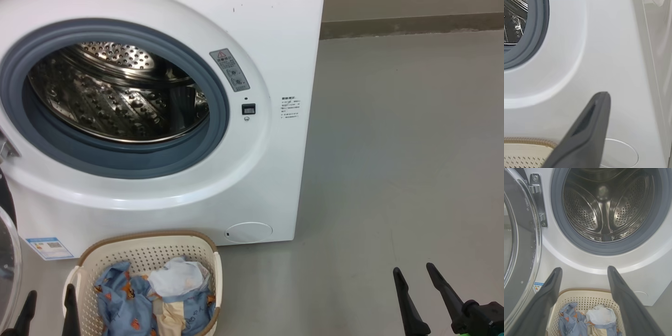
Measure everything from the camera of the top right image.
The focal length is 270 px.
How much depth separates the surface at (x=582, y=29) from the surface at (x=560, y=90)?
Around 84 millimeters deeper.
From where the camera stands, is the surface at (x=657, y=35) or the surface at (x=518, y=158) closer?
That would be the surface at (x=657, y=35).
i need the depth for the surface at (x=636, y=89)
The surface at (x=636, y=89) sits about 437 millimeters away.
